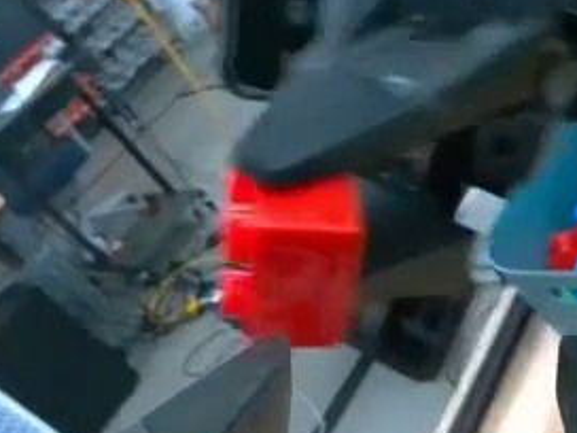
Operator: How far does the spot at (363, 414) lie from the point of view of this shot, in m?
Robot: 1.913 m.
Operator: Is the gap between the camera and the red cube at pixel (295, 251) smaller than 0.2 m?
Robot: Yes.
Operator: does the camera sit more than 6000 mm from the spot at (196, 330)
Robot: No.
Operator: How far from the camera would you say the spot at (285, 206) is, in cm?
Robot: 12.6 cm.
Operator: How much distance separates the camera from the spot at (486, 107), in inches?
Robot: 5.8 in.
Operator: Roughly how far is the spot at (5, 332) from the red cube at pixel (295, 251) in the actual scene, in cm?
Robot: 259.5 cm.
